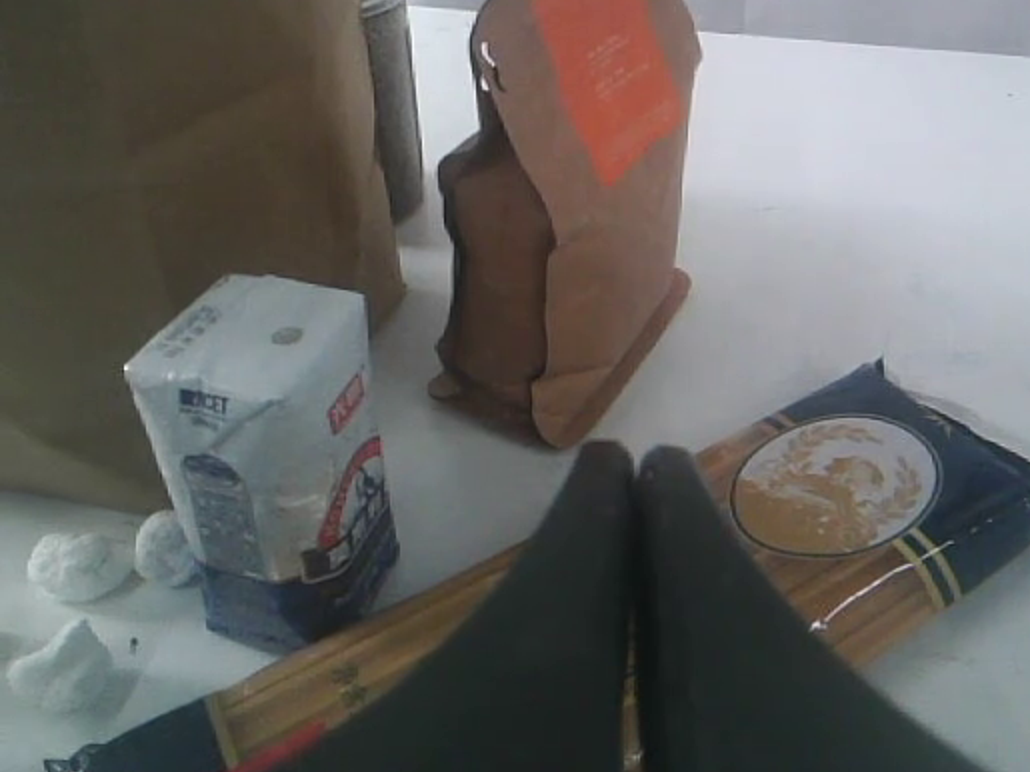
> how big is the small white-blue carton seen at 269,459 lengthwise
Estimated 4.1 inches.
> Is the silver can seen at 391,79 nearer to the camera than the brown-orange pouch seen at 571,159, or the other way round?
That's the brown-orange pouch.
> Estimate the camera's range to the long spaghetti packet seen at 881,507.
12.2 inches.
